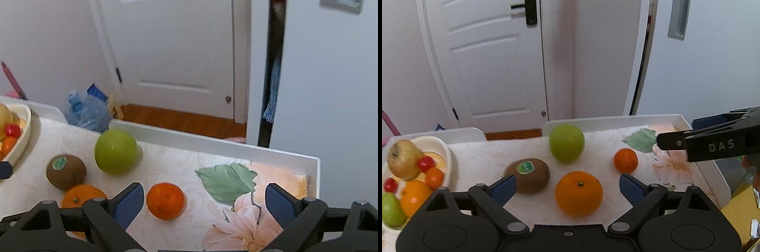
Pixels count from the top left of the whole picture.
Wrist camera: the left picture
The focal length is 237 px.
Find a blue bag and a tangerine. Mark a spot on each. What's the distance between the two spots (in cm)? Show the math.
Blue bag: pixel (86, 114), depth ≈ 97.6 cm
Tangerine: pixel (165, 200), depth ≈ 22.5 cm
Difference in the image plane ≈ 51.0 cm
Depth difference = 97.6 − 22.5 = 75.1 cm
Total distance = √(difference in the image plane² + depth difference²) = √(51.0² + 75.1²) = 90.8 cm
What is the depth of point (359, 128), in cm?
27.2
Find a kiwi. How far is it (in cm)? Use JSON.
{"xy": [65, 171], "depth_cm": 25.0}
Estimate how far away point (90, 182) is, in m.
0.277
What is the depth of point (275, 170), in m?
0.254
